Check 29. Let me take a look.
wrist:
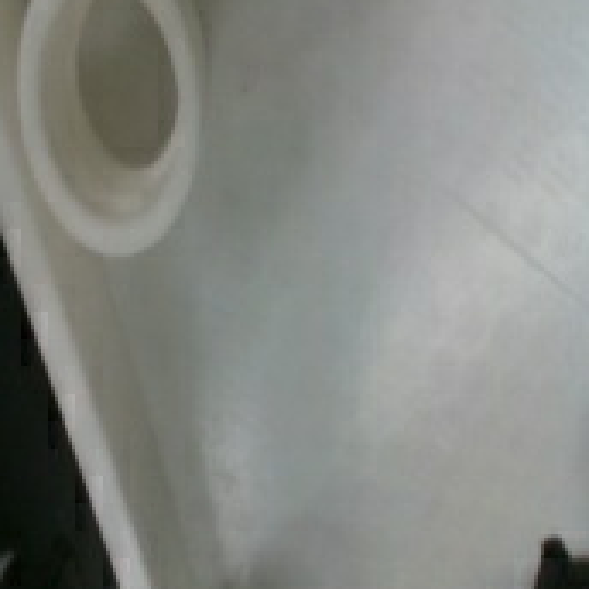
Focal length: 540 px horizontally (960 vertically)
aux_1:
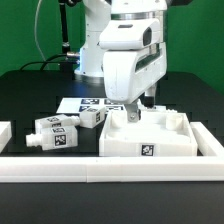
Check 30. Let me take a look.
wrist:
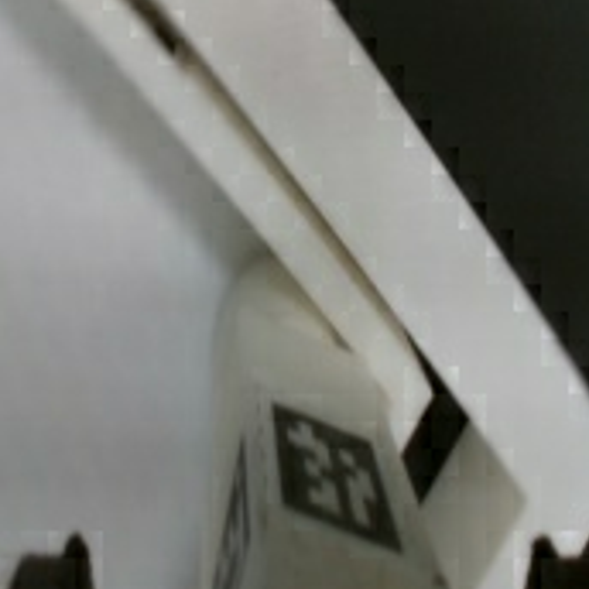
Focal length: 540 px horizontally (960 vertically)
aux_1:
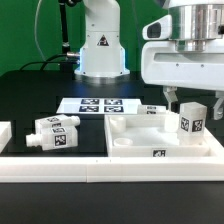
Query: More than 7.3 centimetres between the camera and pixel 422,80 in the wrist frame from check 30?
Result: Yes
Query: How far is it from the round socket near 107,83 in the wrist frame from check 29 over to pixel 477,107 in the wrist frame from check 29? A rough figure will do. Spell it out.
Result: Nine centimetres
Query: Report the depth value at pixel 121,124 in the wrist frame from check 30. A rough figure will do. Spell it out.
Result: Thirteen centimetres
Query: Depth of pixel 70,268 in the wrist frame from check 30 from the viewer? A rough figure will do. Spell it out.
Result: Fourteen centimetres
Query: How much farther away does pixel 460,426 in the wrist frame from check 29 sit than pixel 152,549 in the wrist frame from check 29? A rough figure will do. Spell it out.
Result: Two centimetres
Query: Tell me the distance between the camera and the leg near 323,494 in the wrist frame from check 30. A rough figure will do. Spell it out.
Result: Nine centimetres
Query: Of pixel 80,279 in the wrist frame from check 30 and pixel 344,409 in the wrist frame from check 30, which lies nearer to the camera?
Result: Pixel 344,409 in the wrist frame from check 30
